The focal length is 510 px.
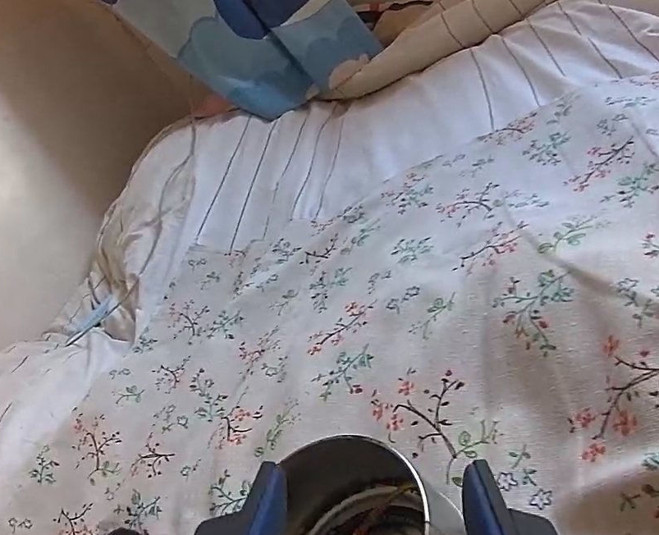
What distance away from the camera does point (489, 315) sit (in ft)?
0.844

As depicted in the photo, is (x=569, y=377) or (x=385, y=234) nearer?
(x=569, y=377)

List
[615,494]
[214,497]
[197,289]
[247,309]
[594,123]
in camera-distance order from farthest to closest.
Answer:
1. [197,289]
2. [247,309]
3. [594,123]
4. [214,497]
5. [615,494]

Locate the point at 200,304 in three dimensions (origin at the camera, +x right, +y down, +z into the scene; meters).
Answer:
(-0.159, 0.043, 0.611)

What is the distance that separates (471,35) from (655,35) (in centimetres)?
33.6

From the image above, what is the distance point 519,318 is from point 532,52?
1.450 feet

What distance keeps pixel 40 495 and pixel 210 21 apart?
79.4cm

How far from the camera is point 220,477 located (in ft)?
0.991

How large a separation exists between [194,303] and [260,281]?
136mm

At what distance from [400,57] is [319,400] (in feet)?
2.171

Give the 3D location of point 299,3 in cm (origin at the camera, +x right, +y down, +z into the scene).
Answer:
(-6.3, -48.5, 83.2)

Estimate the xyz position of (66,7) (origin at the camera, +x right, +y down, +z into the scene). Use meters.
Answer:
(-0.671, -0.687, 1.037)

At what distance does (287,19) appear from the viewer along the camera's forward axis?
84.3 centimetres

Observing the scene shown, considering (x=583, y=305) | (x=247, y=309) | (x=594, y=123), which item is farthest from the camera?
(x=247, y=309)

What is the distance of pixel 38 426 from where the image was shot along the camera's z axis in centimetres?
46.4

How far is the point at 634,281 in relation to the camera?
192mm

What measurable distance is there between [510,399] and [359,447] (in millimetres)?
76

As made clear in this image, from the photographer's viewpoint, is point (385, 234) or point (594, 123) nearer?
point (594, 123)

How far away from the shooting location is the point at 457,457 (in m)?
0.220

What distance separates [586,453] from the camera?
6.81 inches

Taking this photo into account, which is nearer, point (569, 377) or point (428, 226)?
point (569, 377)

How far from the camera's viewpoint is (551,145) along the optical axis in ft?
1.245

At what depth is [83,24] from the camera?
1.067 m
